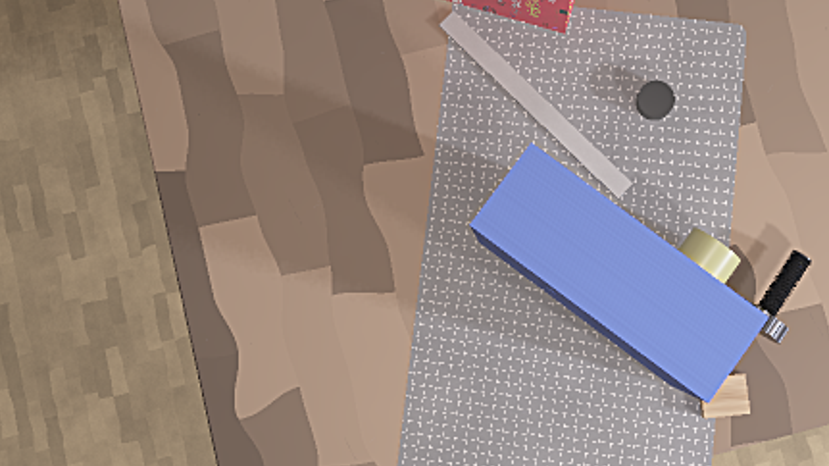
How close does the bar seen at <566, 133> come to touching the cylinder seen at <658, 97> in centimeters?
About 5.0 cm

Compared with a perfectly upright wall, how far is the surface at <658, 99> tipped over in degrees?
About 90°

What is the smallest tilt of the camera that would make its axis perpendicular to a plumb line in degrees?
About 84°

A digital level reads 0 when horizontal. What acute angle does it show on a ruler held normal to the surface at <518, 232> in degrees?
About 90°

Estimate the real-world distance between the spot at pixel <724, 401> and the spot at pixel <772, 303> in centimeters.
About 9.3 cm

